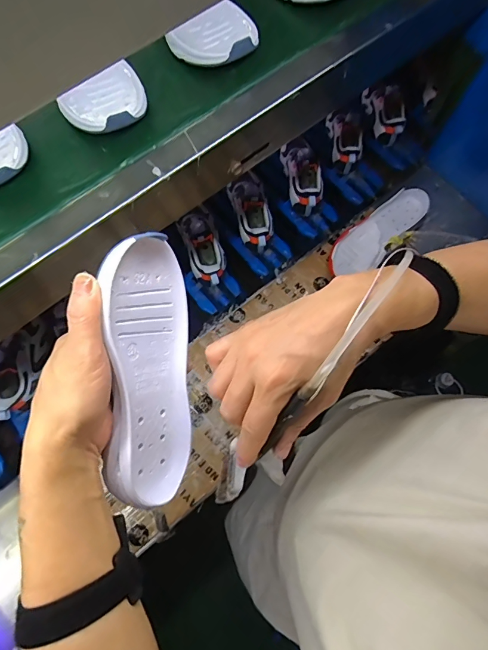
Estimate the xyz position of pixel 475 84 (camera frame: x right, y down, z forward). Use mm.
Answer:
(397, -413, 671)

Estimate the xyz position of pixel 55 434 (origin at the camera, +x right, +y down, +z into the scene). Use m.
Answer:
(-0.126, 0.073, 0.260)

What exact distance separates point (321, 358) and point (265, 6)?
44.9 cm

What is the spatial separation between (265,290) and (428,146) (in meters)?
0.55

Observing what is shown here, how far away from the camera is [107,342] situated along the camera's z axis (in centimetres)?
28.8

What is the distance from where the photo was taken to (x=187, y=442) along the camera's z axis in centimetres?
35.6

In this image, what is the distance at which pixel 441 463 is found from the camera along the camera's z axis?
27.2 centimetres

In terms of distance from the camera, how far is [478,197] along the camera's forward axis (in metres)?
0.98

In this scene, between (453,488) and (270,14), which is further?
(270,14)

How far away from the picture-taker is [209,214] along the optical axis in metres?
0.81

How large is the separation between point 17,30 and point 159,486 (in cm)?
49.8

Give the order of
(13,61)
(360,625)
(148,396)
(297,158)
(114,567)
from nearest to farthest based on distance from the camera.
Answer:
(360,625)
(114,567)
(148,396)
(13,61)
(297,158)

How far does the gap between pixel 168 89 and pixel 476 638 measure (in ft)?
1.74

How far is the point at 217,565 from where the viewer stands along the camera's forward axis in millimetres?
750

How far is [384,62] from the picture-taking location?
756 mm

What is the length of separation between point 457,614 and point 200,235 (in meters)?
0.62

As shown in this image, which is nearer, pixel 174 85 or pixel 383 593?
pixel 383 593

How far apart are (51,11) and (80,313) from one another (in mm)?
368

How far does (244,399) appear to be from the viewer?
0.28 metres

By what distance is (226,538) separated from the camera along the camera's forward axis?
768 mm

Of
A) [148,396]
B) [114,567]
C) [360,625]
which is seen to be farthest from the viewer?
[148,396]

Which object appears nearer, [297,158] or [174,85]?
[174,85]

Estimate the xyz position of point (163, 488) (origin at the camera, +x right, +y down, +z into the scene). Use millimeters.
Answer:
(-70, 141, 337)
